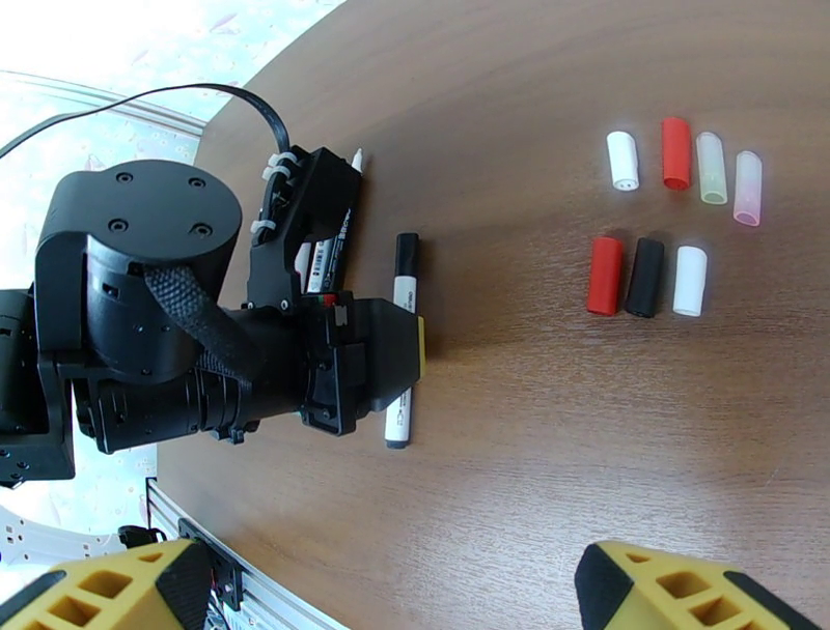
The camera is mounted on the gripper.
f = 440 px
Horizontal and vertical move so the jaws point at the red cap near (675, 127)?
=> 0.139 metres to the right, then 0.108 metres up
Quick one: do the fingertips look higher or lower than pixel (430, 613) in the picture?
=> Higher
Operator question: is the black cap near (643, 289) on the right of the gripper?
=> Yes
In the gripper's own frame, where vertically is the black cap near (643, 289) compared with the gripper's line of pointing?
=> 0.024 metres up
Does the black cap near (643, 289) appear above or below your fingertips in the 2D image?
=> Above
